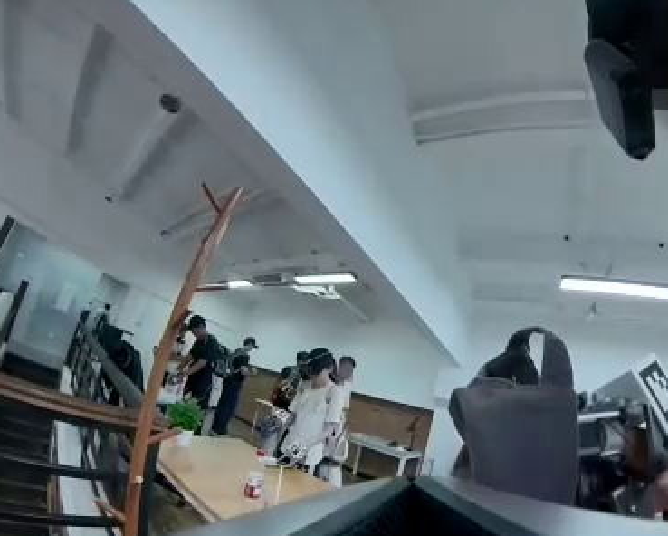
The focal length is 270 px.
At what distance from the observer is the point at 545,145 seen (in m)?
1.647

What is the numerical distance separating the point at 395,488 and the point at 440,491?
17 mm

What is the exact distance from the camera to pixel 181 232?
385.4cm

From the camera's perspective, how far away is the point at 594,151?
143.9cm

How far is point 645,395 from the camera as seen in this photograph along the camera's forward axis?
0.124 metres

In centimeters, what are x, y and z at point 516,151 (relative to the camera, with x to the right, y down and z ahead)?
(132.8, -97.5, 180.5)

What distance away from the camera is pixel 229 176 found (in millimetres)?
3012

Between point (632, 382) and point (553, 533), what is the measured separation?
0.245m

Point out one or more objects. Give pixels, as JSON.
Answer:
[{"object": "cap", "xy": [634, 20]}, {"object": "coat rack", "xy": [154, 388]}]

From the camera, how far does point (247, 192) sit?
309.7cm

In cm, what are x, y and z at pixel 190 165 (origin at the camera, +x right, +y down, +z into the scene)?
(-157.3, -114.8, 300.8)

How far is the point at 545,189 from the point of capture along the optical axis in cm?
189.6

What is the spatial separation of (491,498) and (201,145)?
10.844 feet

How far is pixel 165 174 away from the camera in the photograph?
3.194m
